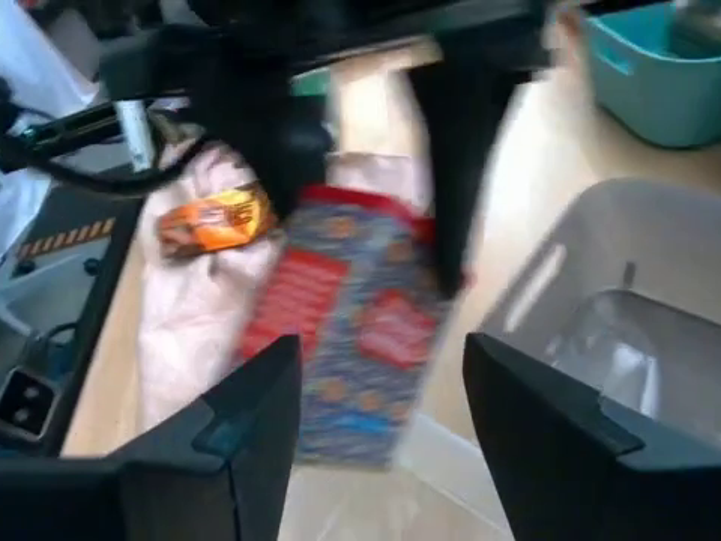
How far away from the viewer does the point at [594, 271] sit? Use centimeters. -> 29.5 centimeters
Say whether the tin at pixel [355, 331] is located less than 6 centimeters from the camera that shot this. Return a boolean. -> False
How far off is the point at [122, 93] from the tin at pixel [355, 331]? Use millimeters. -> 120 millimeters
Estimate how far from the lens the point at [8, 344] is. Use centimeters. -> 163.7 centimeters
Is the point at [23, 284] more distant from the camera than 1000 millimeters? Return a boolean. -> True
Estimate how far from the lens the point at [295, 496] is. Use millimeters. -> 282 millimeters
